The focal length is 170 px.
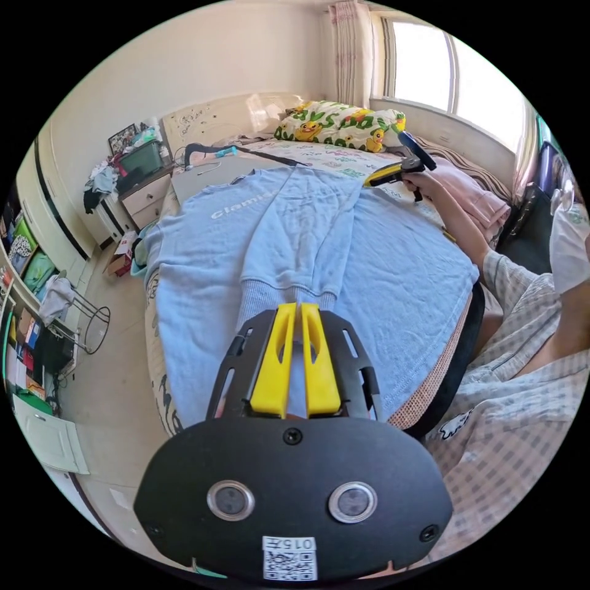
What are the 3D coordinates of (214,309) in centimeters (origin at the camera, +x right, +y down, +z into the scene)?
(-12.9, 1.3, 25.3)

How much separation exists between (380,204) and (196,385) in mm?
605

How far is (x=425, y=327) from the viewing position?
224 mm

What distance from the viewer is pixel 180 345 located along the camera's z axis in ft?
0.714

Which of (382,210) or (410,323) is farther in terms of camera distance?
(382,210)

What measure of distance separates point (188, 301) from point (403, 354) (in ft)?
1.127

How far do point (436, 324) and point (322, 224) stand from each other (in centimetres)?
30.7

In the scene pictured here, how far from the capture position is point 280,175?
59.9cm

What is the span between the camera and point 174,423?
6.62 inches

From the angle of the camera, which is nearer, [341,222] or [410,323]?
[410,323]

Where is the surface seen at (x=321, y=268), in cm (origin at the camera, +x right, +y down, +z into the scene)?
(4.0, -5.5, 28.4)

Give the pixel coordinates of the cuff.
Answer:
[290, 295]

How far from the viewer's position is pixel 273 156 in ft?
2.897

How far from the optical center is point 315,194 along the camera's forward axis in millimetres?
467

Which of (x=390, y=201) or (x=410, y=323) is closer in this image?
(x=410, y=323)

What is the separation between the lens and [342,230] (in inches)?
13.77

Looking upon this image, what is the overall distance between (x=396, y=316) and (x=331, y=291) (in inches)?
4.27

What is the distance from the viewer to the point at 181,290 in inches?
10.78
